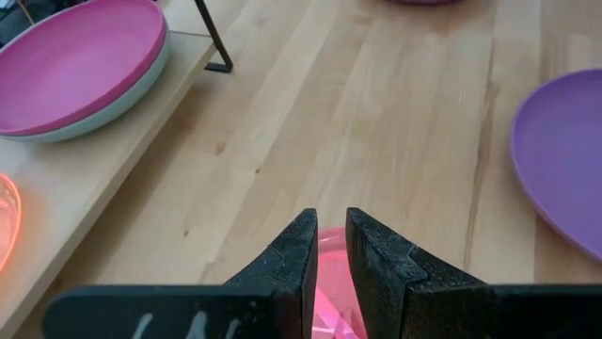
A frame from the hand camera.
Q: Say whether the large purple plate at (x=557, y=126) is left of the gripper.
A: No.
Q: Gripper-to-magenta plate at (x=76, y=60) alignment offset, please. Give it in centimetres.
A: 25.4 centimeters to the left, 5.8 centimeters up.
Q: how much do we shift the wrist sideways to center the fingers on the pale teal plate at (x=118, y=107)
Give it in centimetres.
A: 16.8 centimeters to the left.
Q: Forward gap along the gripper's pointing direction between gripper tips and the magenta plate at (x=76, y=60)? Give it in centimetres.
A: 24.7 centimeters.
Q: how much further forward from fingertips to the large purple plate at (x=557, y=126)
Give it in centimetres.
A: 16.7 centimeters.
